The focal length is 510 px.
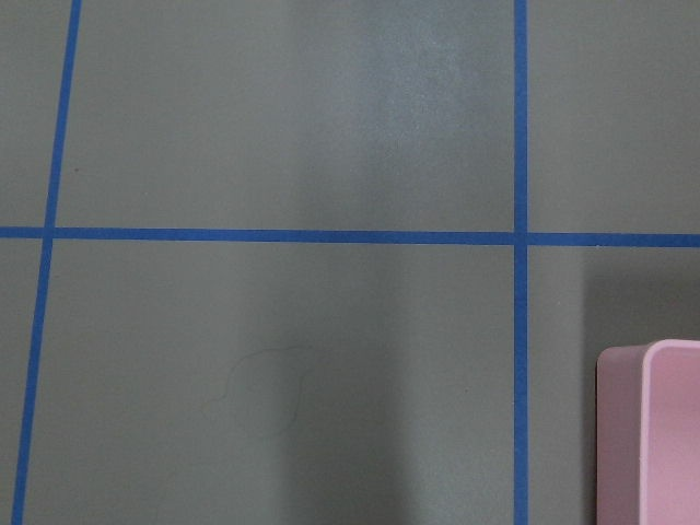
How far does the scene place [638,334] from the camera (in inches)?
14.74

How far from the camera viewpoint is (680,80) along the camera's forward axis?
1.286ft

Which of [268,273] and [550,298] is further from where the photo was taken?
[268,273]

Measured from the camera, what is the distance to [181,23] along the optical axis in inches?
17.88

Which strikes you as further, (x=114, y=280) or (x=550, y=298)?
(x=114, y=280)

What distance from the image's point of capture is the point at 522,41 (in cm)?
41.2

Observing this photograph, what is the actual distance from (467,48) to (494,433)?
30.7 cm

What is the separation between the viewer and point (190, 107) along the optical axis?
0.443 metres

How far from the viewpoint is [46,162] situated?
454 millimetres

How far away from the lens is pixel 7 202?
45.4 cm

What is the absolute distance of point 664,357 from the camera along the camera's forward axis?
1.206 feet

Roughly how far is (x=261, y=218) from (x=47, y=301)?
7.94 inches

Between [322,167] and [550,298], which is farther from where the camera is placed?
[322,167]

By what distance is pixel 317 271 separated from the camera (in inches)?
16.18

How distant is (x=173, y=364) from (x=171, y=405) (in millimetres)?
32

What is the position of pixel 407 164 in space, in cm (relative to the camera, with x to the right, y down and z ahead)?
(4.6, -7.9, 41.2)

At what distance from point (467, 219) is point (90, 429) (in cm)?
35.3

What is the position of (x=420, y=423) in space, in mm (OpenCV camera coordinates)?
(53, 125, 387)

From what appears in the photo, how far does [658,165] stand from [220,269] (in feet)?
1.167

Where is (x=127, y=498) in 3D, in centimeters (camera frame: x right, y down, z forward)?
(-18.0, 19.1, 40.6)

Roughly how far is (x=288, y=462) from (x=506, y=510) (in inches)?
6.60
